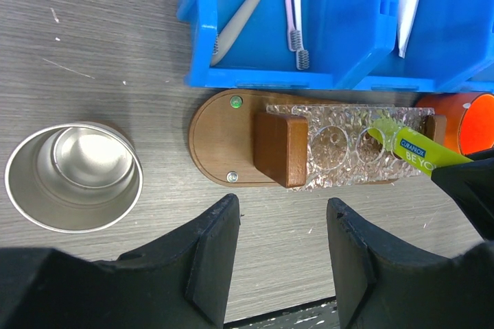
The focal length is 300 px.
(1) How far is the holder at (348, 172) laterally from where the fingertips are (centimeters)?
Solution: In the left-right direction, the holder at (348, 172) is displaced from the claw by 6.3 cm right.
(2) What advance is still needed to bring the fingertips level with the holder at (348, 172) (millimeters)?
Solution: Only counting the approach direction, the holder at (348, 172) is forward of the fingertip plane by 99 mm.
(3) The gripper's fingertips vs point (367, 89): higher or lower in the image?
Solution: The gripper's fingertips are lower in the image.
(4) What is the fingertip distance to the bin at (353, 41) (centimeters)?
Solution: The straight-line distance between the gripper tips and the bin at (353, 41) is 18.3 cm.
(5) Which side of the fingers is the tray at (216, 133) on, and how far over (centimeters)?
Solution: Compared with the fingertips, the tray at (216, 133) sits off to the side by 6.6 cm left.
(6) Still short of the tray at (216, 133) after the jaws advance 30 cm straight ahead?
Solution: no
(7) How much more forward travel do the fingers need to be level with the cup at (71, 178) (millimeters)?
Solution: Along where the gripper points, the separation between its tips and the cup at (71, 178) is 74 mm.
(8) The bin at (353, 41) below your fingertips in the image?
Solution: No.
